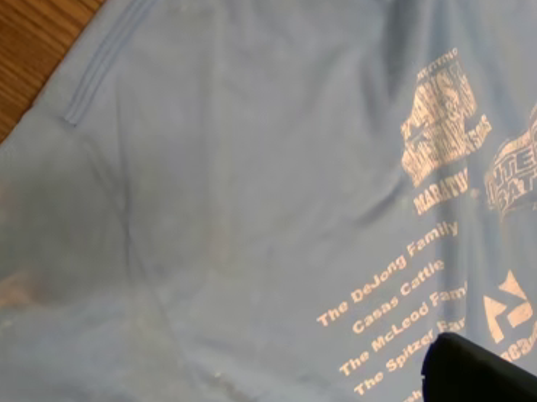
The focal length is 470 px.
Is the fabric @ (324, 169) positioned to the left or right of the gripper in this frame?
right
Need depth of the fabric @ (324, 169) from the camera.
~28.0 centimeters
